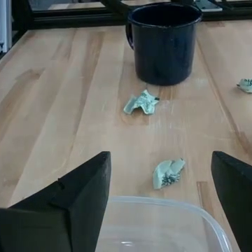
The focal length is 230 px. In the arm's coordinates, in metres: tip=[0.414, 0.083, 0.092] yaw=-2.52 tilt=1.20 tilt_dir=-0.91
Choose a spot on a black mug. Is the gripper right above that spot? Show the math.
Black mug: at (164, 42)
Spot straight below the gripper: (171, 248)
Error right in the picture ≈ 0.010 m (as if seen from straight overhead; perspective puts the point's pixel left of the landing spot)
Error up in the picture ≈ 0.215 m
Picture right, in the arm's axes = (cos(yaw), sin(yaw)) = (cos(-2.52), sin(-2.52)) = (-0.813, -0.582)
Picture up, in the arm's axes = (-sin(yaw), cos(yaw)) = (0.582, -0.813)
Move = error right * picture right + error up * picture up = 0.010 * (-0.813, -0.582) + 0.215 * (0.582, -0.813) = (0.117, -0.181) m
New position = tip + move = (0.414, 0.083) + (0.117, -0.181) = (0.531, -0.098) m
Distance to move = sqrt(0.117^2 + (-0.181)^2) = 0.216 m
Lined up (within 0.02 m)? 0.216 >= 0.02, so no
